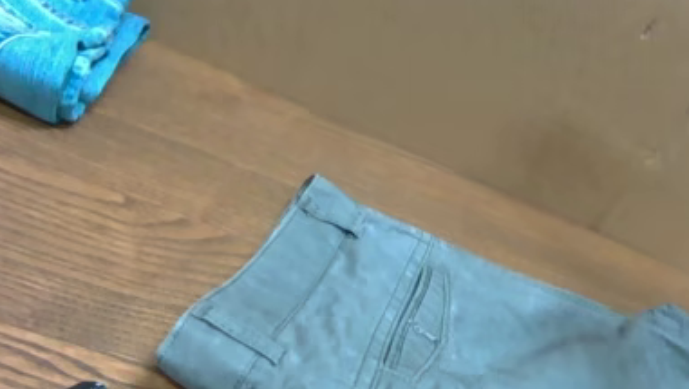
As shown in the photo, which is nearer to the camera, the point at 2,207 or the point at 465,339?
the point at 2,207

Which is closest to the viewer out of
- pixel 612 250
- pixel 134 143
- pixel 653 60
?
pixel 134 143

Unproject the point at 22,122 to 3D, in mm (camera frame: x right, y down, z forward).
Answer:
(-208, -47, 402)

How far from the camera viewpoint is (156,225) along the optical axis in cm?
37.1

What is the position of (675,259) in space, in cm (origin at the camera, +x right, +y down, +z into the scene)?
(40.7, 8.0, 68.4)

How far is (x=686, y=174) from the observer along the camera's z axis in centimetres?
62.7

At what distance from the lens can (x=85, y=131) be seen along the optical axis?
422 mm

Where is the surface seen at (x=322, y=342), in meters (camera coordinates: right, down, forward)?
(-0.011, 0.081, 0.322)

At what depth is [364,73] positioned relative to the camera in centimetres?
59.1

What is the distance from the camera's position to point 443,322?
0.376 m

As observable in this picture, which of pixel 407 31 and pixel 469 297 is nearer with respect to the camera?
pixel 469 297

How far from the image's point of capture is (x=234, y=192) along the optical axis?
1.425 ft

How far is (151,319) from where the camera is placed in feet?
1.018

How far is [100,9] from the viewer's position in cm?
47.1

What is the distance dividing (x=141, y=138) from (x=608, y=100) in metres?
0.448

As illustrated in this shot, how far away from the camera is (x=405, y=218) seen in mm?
506

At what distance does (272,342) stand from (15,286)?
125mm

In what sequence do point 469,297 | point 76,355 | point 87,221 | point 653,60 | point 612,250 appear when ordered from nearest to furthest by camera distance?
point 76,355
point 87,221
point 469,297
point 653,60
point 612,250

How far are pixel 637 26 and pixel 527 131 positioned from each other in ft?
0.479

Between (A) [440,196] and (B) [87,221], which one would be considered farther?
(A) [440,196]

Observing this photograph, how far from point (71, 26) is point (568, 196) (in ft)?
1.671

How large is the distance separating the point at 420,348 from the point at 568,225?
37.5 centimetres

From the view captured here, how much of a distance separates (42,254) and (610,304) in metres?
0.469
